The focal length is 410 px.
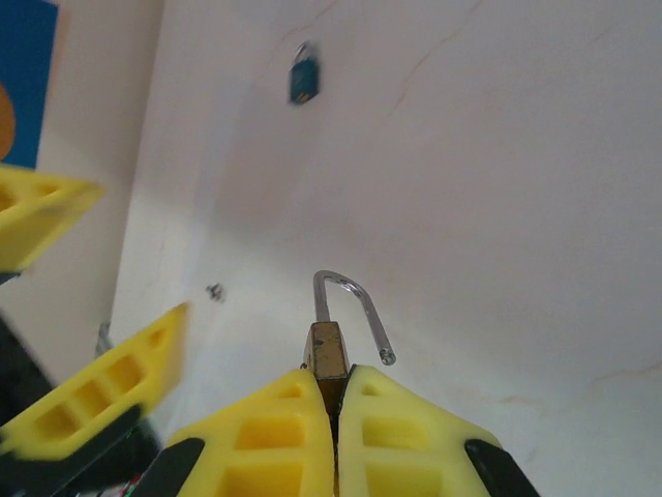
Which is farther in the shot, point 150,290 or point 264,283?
point 150,290

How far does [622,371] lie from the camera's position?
5.12 inches

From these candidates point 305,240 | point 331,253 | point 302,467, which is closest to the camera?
point 302,467

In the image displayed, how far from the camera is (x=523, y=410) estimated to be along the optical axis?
0.15m

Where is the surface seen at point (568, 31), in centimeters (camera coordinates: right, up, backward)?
(9.2, 8.3, -15.5)

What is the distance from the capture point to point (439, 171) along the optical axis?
0.20 m

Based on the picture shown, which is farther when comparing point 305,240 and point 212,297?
point 212,297

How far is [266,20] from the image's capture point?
1.157 feet

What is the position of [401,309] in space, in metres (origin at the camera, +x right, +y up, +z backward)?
(0.036, -0.030, -0.203)

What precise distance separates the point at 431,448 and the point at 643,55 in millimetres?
150

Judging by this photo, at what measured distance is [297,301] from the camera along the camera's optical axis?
27.2 cm

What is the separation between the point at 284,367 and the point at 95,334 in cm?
59.0

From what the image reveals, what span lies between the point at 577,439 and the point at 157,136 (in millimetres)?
591

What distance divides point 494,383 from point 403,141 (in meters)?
0.12

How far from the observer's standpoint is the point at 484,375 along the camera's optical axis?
0.544 ft

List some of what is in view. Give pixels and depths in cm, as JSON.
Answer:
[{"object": "padlock", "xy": [328, 352], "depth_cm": 9.6}, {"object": "key", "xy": [302, 78], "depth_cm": 27.9}]

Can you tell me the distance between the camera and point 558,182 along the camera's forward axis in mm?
152

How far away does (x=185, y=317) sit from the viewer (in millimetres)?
150
